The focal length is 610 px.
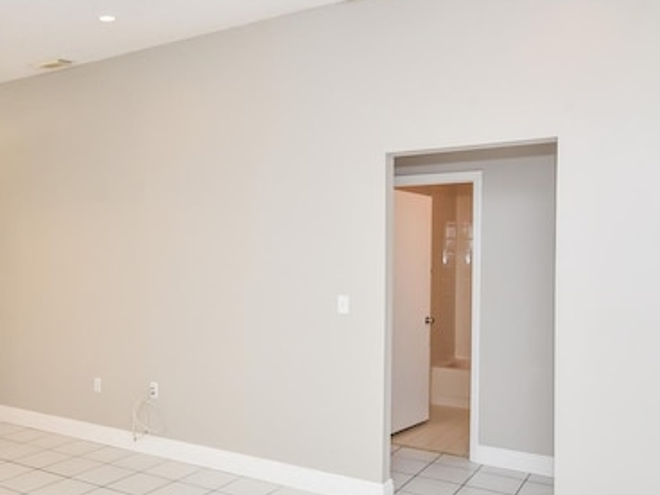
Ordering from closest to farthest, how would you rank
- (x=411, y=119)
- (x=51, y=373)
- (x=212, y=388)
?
(x=411, y=119), (x=212, y=388), (x=51, y=373)

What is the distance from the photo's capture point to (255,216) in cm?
417

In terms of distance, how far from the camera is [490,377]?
15.1 ft

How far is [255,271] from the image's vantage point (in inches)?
164

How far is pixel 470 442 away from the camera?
464 centimetres

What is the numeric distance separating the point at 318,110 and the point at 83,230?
2360mm

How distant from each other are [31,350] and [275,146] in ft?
9.90

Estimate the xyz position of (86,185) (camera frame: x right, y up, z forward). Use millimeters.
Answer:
(-2027, 512, 5008)

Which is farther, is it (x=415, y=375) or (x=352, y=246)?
(x=415, y=375)

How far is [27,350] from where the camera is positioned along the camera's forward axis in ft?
17.4

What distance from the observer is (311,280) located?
3.97 m

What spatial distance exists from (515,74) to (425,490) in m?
2.63

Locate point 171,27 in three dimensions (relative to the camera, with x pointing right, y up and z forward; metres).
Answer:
(-1.11, 1.53, 4.27)

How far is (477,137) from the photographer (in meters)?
3.47

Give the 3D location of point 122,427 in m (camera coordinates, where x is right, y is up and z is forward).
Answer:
(-1.66, -1.44, 4.75)

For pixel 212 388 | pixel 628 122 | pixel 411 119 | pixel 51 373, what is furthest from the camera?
pixel 51 373

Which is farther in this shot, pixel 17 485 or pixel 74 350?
pixel 74 350

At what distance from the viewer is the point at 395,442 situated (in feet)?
16.7

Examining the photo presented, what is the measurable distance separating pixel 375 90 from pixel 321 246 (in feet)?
3.34

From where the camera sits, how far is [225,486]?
396 centimetres

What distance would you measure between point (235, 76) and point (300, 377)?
213cm

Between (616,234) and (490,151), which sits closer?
(616,234)

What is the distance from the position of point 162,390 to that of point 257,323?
1038 millimetres
